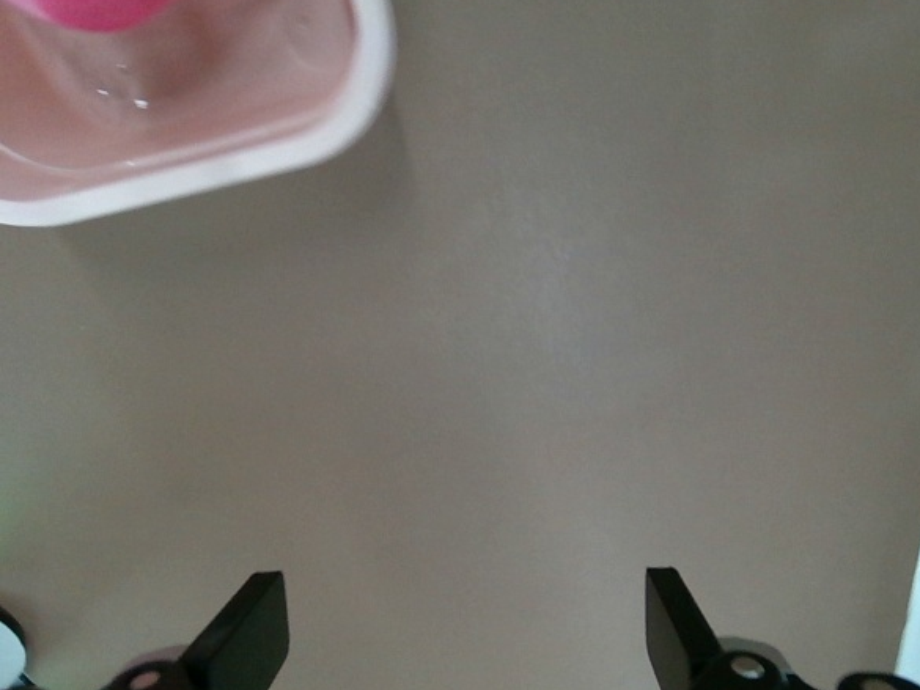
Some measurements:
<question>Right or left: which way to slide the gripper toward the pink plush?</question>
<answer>Confirmed: left.</answer>
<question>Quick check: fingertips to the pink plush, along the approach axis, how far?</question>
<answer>That'd be 16.3 cm.</answer>
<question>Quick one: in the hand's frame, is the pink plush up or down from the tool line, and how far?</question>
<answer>Target offset 21.8 cm up.</answer>
